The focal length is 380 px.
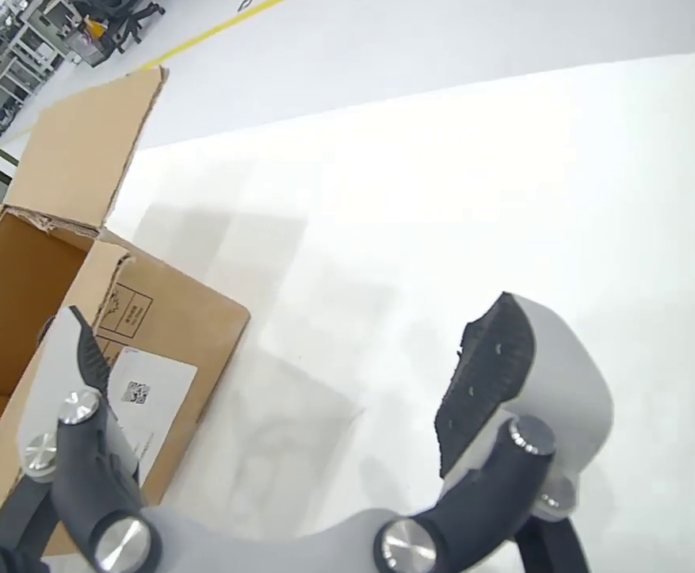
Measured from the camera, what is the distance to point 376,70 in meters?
1.417

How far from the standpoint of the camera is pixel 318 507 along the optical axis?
261 millimetres

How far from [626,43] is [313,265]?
1.143 meters

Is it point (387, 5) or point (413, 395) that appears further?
point (387, 5)

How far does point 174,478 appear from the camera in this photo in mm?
325

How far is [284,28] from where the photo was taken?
1.962 metres

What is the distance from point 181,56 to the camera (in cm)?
265.9

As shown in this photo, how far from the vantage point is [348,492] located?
10.08 inches

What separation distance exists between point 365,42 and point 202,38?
1742 mm

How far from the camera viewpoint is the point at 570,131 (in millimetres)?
281

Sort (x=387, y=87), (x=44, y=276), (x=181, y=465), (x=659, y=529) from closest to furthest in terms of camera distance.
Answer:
(x=659, y=529)
(x=181, y=465)
(x=44, y=276)
(x=387, y=87)

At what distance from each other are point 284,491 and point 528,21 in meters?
1.428

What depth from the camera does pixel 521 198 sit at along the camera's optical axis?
28.0 cm

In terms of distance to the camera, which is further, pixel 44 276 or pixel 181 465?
pixel 44 276

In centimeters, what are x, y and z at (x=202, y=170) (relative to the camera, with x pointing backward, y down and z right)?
(-49.8, -15.8, -20.3)

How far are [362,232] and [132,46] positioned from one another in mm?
4724

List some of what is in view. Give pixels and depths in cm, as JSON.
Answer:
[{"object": "tabletop", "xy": [462, 200], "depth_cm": 30.1}]

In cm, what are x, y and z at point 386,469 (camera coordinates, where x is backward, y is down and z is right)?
(-25.1, 12.0, 2.3)
